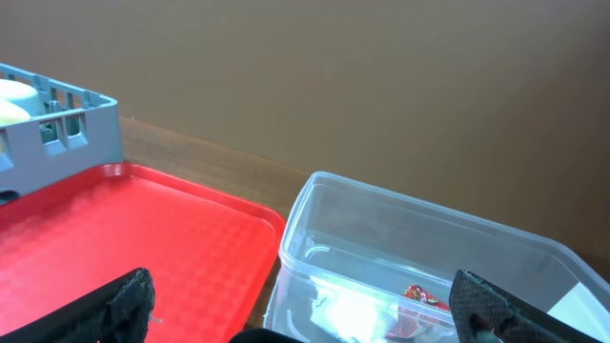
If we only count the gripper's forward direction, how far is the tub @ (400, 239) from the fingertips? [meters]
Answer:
Something like 0.248 m.
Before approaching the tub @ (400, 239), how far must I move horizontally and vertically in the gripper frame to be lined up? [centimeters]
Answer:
You'd move 12.3 cm to the right and 17.1 cm down.
